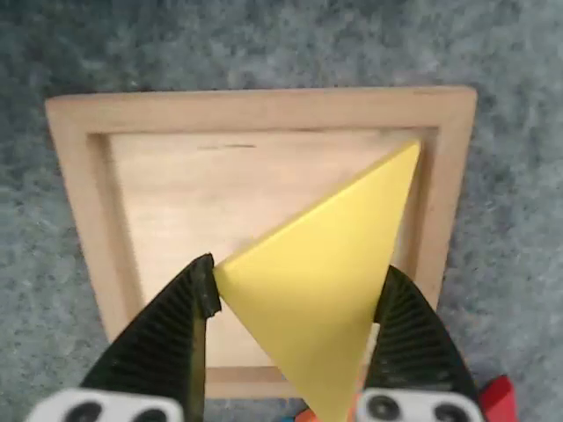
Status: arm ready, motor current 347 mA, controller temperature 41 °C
What distance is the surface at (367, 133) from the camera at, in cm?

About 12.6 cm

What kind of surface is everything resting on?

A mottled grey surface

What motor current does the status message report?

The reported motor current is 347 mA.

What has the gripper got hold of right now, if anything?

The gripper is holding a yellow triangular piece.

How far does the surface at (530, 318) lie from the point of view of this shot, in cm?

About 16.4 cm

How much more distant than the surface at (419, 355) is the square wooden tray near (264, 105), in cm?

About 2.8 cm

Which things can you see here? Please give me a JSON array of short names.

["yellow triangular piece", "square wooden tray", "black gripper fingers", "red piece", "orange piece", "blue piece"]

